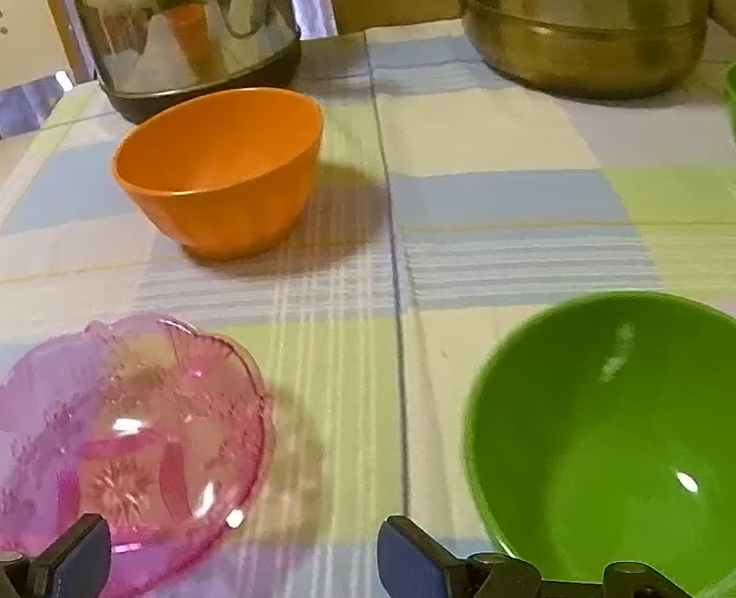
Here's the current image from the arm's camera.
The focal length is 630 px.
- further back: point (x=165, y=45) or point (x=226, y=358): point (x=165, y=45)
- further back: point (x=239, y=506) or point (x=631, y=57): point (x=631, y=57)
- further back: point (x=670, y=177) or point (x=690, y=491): point (x=670, y=177)
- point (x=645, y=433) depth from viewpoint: 10.8 inches
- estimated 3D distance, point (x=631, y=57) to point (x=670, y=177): 5.1 inches
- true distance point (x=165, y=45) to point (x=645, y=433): 20.9 inches
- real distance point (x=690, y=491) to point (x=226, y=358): 9.3 inches
